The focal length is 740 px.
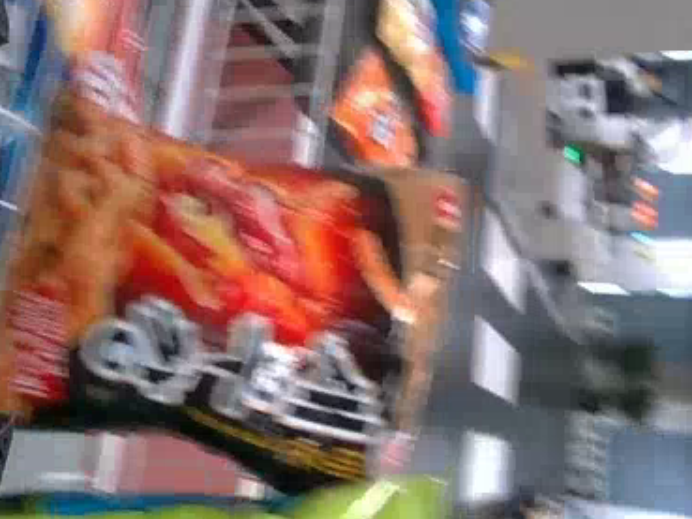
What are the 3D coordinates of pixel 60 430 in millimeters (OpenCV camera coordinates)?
(-124, 74, 318)

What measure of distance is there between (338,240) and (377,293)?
29 millimetres

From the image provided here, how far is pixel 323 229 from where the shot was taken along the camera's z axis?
1.062ft

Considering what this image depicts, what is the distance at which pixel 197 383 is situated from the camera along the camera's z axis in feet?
1.02

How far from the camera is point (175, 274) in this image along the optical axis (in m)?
0.31

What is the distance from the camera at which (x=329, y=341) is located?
31.9cm

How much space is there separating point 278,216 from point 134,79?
0.16 m

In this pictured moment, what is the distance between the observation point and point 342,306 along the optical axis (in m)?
0.32

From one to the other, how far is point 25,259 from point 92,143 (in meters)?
0.06

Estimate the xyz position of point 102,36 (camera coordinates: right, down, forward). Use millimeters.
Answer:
(-137, -126, 402)

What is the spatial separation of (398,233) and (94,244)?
0.437 feet

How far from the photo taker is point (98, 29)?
0.40m

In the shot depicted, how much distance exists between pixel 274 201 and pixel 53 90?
153mm

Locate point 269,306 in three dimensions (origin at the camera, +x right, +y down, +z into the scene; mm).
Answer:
(-33, 20, 315)

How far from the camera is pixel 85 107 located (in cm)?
34.2

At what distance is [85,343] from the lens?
1.023 feet

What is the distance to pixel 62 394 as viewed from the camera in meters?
0.31

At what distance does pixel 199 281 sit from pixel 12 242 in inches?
3.61
